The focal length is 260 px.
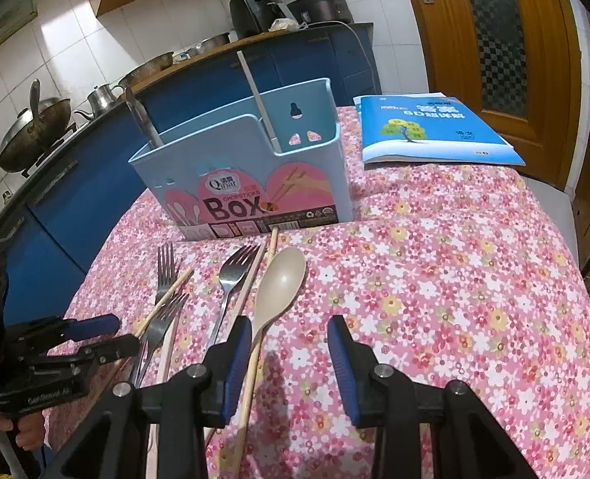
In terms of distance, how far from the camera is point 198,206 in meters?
0.224

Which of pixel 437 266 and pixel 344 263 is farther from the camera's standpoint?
pixel 344 263

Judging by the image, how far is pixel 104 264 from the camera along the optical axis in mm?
301

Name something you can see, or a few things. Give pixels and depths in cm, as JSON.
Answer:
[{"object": "utensil box", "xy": [245, 176], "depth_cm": 19.2}, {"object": "book", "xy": [435, 134], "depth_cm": 27.0}, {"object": "spoon", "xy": [277, 289], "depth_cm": 17.4}]

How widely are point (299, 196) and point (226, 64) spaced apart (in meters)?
0.690

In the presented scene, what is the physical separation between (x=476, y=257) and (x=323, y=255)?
0.114 m

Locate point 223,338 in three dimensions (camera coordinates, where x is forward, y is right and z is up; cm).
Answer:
(16.2, -4.8, -6.7)

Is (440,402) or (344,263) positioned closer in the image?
(440,402)

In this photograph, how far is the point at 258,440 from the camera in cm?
10.8

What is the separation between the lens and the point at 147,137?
0.231 metres

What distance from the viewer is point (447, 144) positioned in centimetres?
24.5

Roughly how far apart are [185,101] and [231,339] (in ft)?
2.323

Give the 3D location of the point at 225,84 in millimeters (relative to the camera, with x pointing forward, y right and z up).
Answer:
(657, -205, 471)

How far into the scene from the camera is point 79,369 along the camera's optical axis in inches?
4.27

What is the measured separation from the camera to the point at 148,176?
0.694 ft

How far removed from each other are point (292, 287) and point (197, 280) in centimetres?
9.5

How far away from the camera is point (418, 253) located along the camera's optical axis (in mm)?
166

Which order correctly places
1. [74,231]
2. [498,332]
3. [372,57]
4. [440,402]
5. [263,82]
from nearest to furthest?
[440,402], [498,332], [74,231], [263,82], [372,57]
